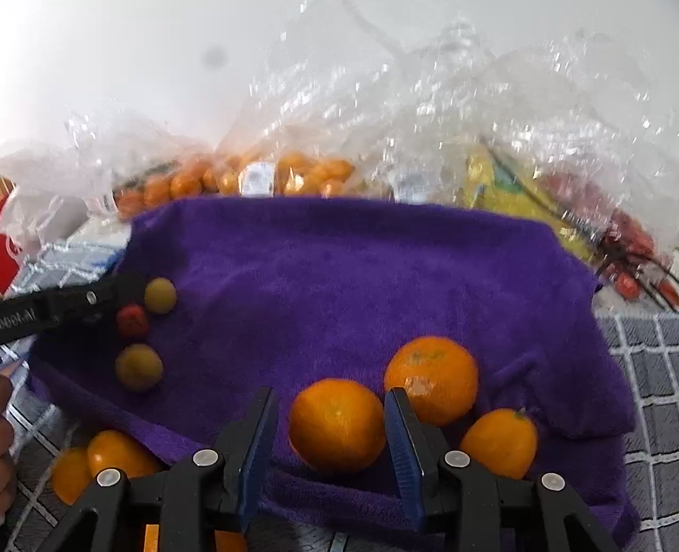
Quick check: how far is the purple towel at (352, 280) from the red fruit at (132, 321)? 15.1 centimeters
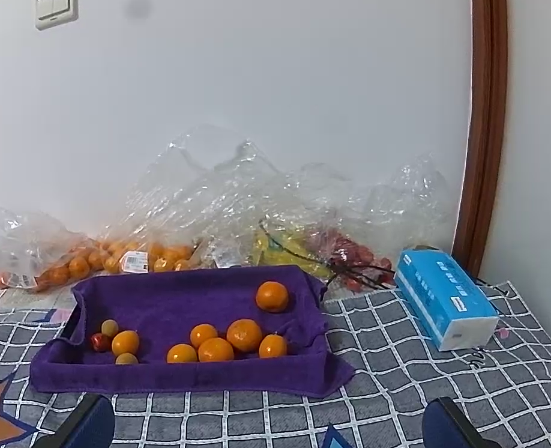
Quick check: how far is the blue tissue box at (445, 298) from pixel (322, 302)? 17.9 centimeters
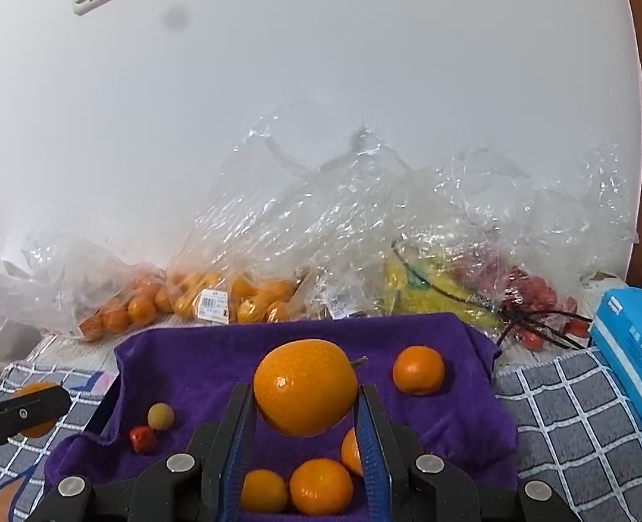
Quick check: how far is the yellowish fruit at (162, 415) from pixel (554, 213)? 49.0 centimeters
